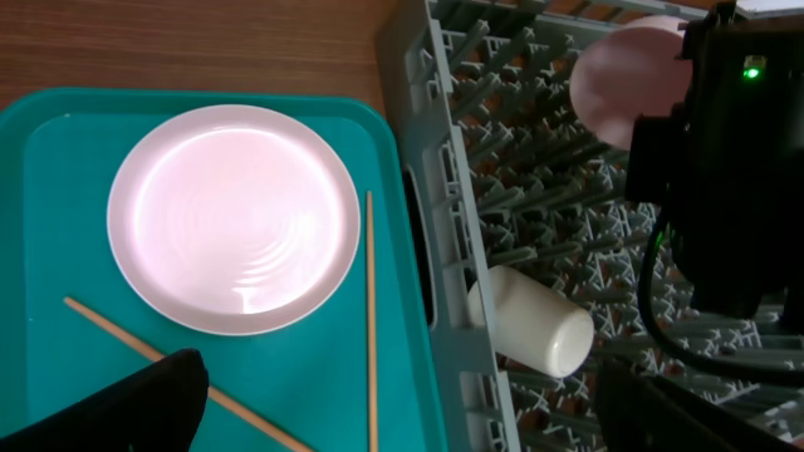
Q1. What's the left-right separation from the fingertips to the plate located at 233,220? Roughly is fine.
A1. 14 cm left, more or less.

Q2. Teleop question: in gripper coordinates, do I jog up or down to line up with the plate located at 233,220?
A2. Go down.

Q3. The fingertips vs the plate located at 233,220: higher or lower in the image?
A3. In the image, the fingertips appear lower than the plate located at 233,220.

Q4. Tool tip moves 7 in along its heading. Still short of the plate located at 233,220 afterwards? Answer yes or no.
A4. yes

